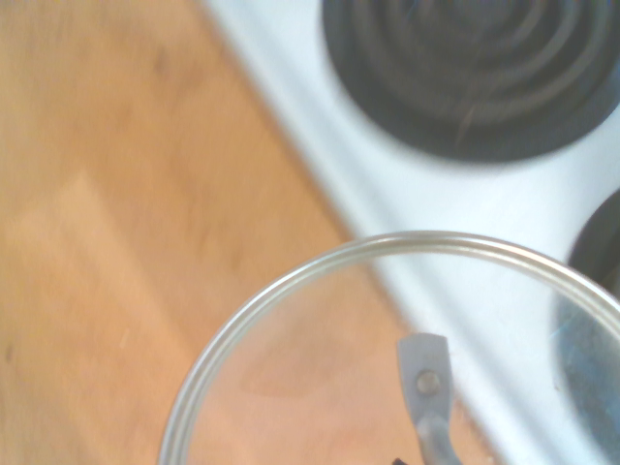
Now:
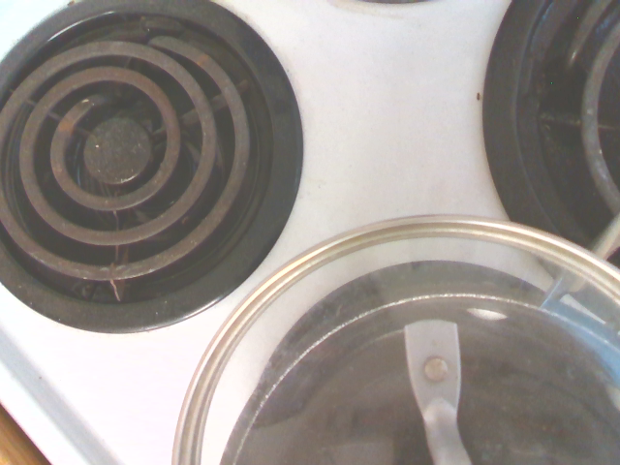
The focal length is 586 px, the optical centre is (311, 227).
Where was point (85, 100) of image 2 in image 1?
out of view
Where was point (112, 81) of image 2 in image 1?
out of view
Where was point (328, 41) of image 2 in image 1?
out of view
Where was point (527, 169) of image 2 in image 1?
out of view
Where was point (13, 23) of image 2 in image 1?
out of view
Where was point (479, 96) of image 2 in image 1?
out of view
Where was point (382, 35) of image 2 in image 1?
out of view
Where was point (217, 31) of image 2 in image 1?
out of view
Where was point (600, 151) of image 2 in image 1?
out of view
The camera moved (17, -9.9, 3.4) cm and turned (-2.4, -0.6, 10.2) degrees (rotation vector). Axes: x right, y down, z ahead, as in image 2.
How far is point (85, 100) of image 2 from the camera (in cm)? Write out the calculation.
Match in image 1: out of view, so can't triangulate
Estimated depth ≈ 31.1 cm
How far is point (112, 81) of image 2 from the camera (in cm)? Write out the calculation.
Match in image 1: out of view, so can't triangulate
Estimated depth ≈ 31.1 cm
